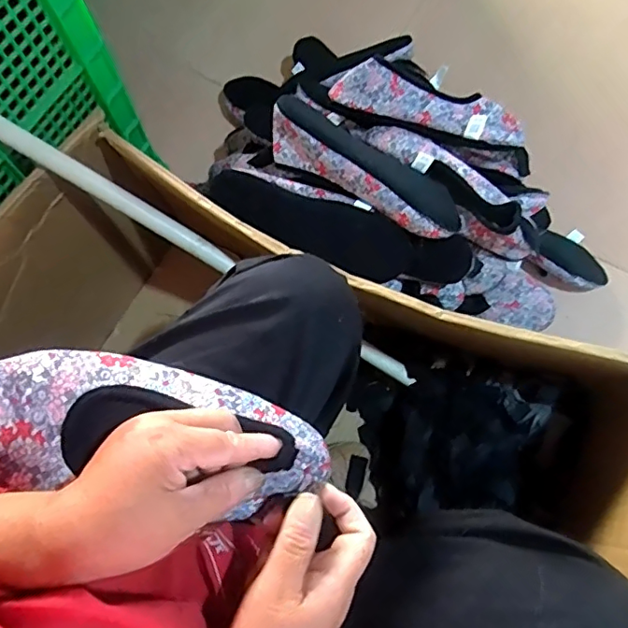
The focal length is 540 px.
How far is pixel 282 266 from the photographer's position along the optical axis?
0.440 meters

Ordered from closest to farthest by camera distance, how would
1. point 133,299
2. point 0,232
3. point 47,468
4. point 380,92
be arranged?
1. point 47,468
2. point 0,232
3. point 380,92
4. point 133,299

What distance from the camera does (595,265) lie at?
849mm

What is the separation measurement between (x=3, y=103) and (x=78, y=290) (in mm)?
289

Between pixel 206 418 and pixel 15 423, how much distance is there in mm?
135

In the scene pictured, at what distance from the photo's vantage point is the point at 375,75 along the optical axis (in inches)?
26.68

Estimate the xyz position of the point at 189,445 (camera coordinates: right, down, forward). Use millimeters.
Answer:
(-71, 74, 308)

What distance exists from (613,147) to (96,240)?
0.911 m

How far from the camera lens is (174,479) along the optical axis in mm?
303

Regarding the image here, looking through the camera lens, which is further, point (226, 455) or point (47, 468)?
point (47, 468)

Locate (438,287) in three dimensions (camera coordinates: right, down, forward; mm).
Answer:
(159, -34, 695)

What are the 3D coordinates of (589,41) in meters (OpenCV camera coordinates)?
(0.555, -0.550, 1.098)

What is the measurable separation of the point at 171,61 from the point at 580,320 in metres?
0.828

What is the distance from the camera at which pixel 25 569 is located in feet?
0.944

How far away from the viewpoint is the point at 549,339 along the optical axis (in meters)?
0.554

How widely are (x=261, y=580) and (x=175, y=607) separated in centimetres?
5.7

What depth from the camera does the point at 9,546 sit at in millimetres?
286

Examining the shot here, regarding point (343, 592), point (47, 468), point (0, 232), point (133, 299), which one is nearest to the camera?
point (343, 592)

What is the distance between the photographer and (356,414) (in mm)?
804

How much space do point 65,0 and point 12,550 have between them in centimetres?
58.4

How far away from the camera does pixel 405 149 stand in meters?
0.682

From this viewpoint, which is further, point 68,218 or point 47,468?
point 68,218

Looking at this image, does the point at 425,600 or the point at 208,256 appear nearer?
the point at 425,600
